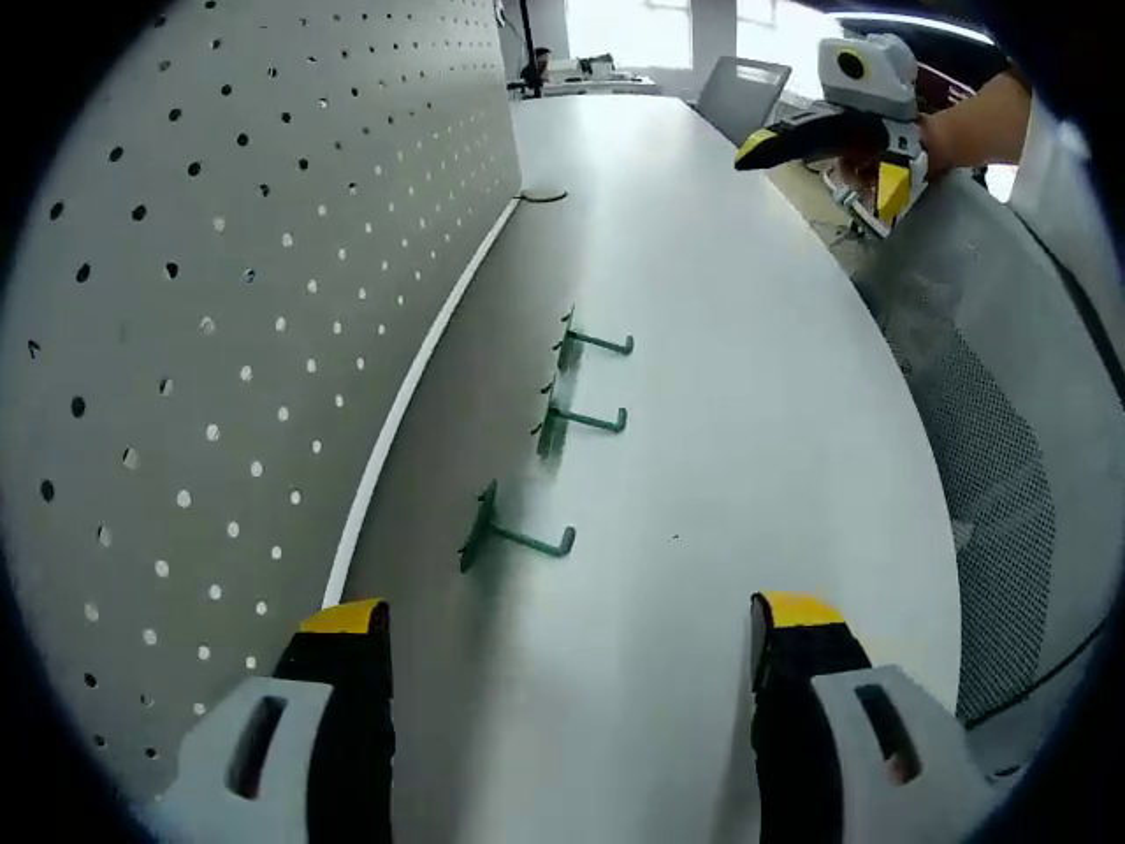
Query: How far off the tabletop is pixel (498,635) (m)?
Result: 0.000 m
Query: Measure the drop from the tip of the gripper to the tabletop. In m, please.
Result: 0.032 m
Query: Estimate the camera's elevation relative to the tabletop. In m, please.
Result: 0.163 m
